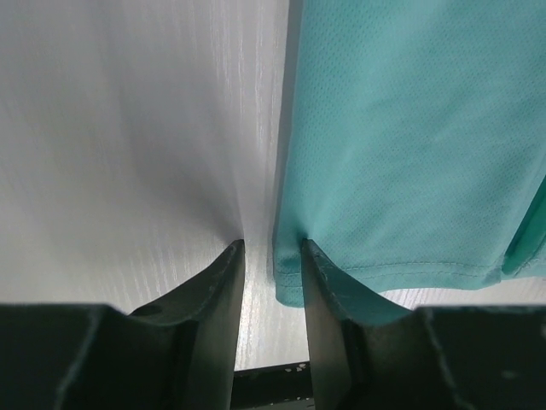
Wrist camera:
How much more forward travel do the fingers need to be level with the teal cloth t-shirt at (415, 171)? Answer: 2.0 centimeters
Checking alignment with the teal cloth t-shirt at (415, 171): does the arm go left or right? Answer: Right
